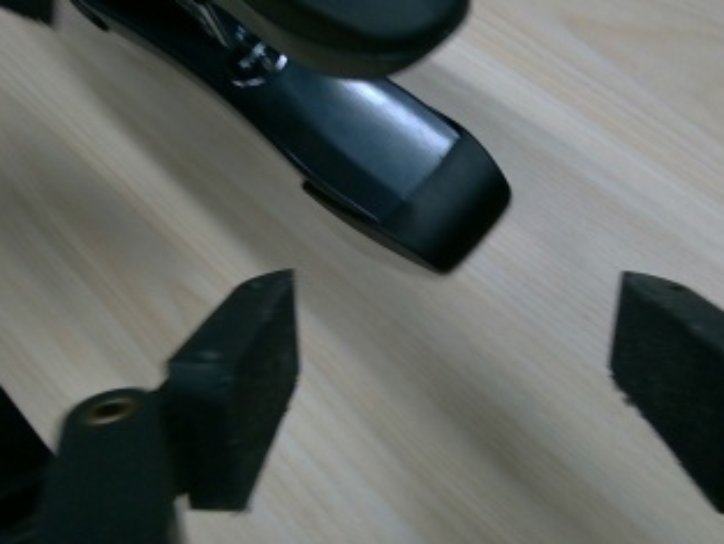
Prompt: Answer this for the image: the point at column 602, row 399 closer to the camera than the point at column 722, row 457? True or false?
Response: false

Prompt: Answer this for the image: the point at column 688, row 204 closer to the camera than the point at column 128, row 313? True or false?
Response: true

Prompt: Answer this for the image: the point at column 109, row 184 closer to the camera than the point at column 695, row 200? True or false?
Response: false

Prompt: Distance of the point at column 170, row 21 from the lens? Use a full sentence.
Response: The depth at the point at column 170, row 21 is 20.6 cm.

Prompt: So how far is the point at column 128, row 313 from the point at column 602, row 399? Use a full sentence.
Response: The 3D distance between the point at column 128, row 313 and the point at column 602, row 399 comes to 16.3 cm.

